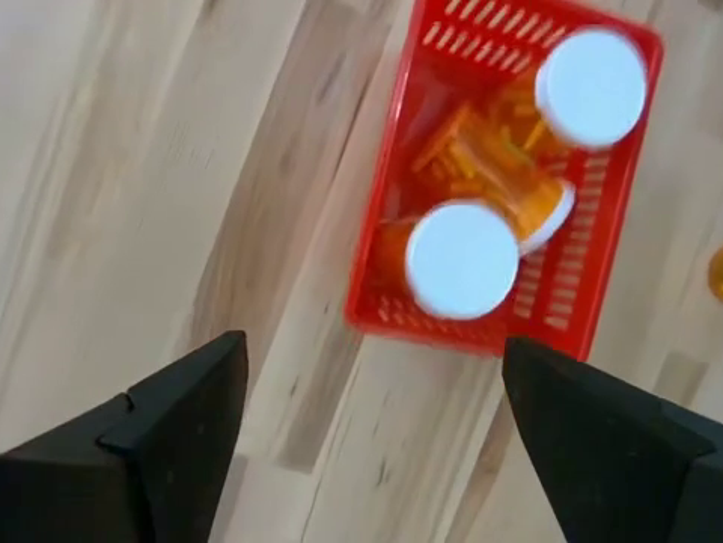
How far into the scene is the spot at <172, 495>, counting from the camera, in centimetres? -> Approximately 7 centimetres.
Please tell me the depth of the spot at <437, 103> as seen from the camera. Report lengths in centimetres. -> Roughly 25 centimetres.
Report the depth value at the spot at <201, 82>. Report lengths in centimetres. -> I'd say 23 centimetres.
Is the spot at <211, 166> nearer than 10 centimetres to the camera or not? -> no
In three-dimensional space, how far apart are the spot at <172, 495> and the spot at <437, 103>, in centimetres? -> About 23 centimetres, straight-line.
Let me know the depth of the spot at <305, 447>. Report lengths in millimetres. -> I'd say 254 millimetres.
